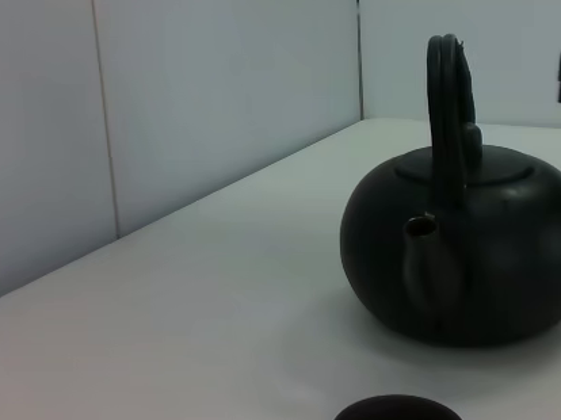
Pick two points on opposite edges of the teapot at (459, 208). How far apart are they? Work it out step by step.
Physical span ≈ 11.9 cm
Opposite edges: (355, 292), (527, 154)
Span in pixels = sqrt((527 - 355)^2 + (292 - 154)^2) = 221 px
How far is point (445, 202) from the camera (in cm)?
40.5
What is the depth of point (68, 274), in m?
0.571
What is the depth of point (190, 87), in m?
0.701
